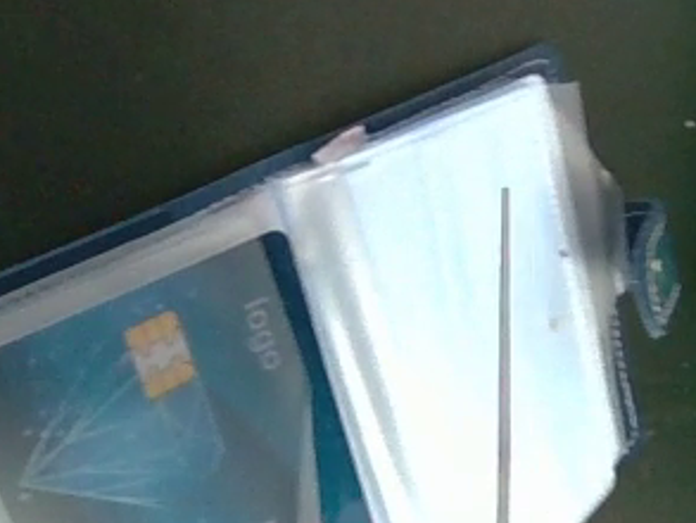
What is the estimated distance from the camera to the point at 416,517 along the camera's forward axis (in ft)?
0.563

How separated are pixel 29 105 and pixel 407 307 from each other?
0.068m

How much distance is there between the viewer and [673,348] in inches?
9.62

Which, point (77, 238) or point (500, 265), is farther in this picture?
point (500, 265)

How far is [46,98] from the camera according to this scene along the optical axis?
5.46 inches

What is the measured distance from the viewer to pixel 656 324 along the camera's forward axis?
0.184 m

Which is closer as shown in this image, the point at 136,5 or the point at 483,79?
the point at 136,5

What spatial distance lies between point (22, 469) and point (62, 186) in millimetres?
40

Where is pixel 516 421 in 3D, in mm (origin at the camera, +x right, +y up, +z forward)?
(34, -33, 187)

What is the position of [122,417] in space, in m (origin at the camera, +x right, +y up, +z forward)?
(-0.031, -0.022, 0.134)

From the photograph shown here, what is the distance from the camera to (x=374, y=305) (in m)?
0.163

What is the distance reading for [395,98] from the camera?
0.586 ft

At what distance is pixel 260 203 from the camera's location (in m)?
0.150

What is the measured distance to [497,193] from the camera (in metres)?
0.182

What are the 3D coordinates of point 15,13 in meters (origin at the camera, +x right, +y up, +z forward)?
(-0.044, 0.033, 0.136)

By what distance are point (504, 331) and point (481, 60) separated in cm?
5.6

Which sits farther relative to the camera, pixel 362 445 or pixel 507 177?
pixel 507 177

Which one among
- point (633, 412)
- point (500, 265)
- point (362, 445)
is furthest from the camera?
point (633, 412)

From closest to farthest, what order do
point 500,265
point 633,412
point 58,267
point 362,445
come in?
point 58,267, point 362,445, point 500,265, point 633,412

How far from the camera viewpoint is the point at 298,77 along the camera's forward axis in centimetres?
16.5

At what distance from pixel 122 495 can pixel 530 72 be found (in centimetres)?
11.9

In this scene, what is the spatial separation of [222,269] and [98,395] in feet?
0.085

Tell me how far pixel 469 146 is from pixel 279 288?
5.0 cm
